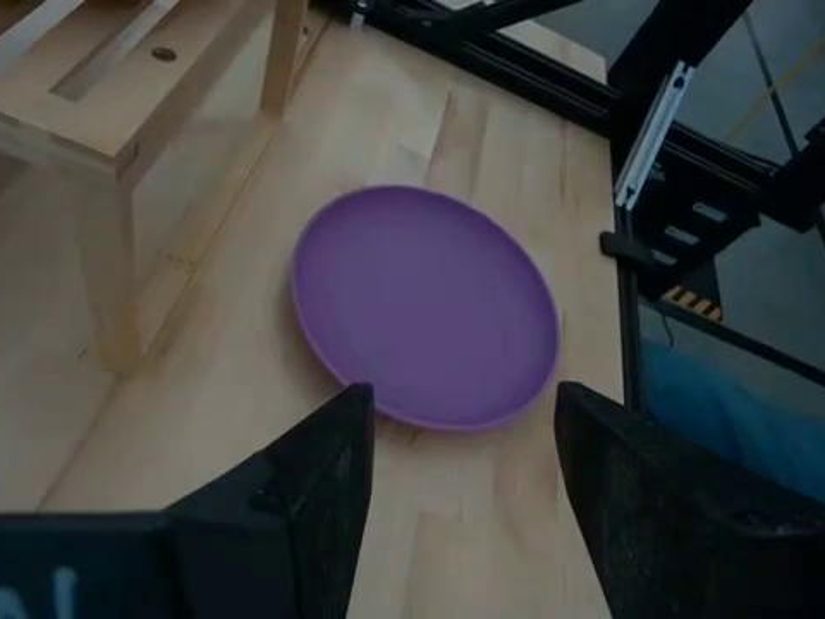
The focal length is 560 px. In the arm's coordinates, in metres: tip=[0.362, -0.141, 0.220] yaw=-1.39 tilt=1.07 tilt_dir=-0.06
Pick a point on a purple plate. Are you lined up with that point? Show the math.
Purple plate: pixel (427, 315)
Spot straight below the gripper: (262, 616)
Gap right in the picture ≈ 0.079 m
Gap up in the picture ≈ 0.197 m
Picture right, in the arm's axes = (cos(yaw), sin(yaw)) = (cos(-1.39), sin(-1.39)) = (0.180, -0.984)
Picture up, in the arm's axes = (-sin(yaw), cos(yaw)) = (0.984, 0.180)
Move = gap right * picture right + gap up * picture up = 0.079 * (0.180, -0.984) + 0.197 * (0.984, 0.180) = (0.208, -0.042) m
New position = tip + move = (0.362, -0.141) + (0.208, -0.042) = (0.570, -0.183) m
Length of the move = sqrt(0.208^2 + (-0.042)^2) = 0.212 m
Lined up (within 0.02 m)? 0.212 >= 0.02, so no
